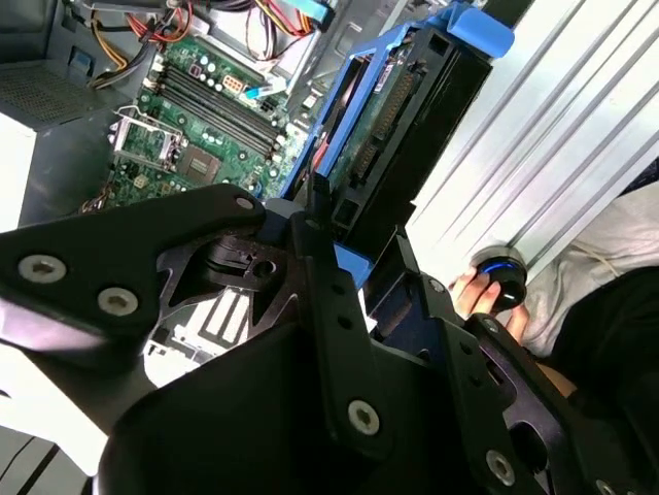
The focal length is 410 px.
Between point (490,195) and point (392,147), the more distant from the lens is point (490,195).
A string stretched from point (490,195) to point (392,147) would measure 39 cm.
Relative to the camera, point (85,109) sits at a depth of 38 cm.
